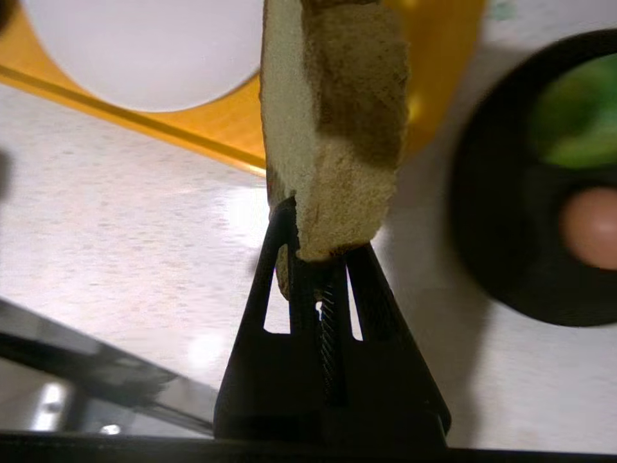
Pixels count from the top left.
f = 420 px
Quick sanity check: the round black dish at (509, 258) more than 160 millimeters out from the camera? Yes.
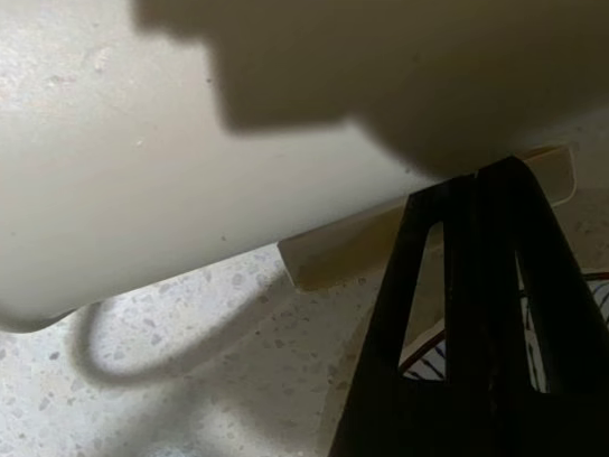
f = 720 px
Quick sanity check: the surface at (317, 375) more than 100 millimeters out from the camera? Yes.
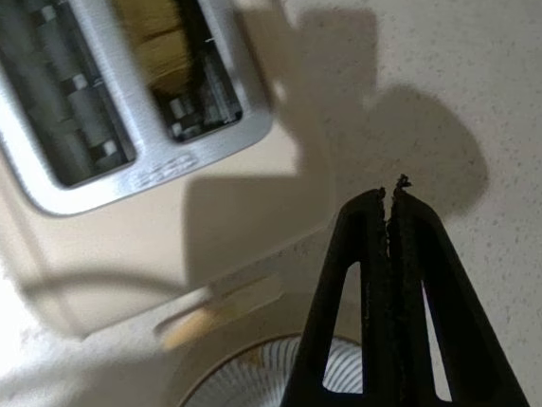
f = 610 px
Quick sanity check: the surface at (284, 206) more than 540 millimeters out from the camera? No.
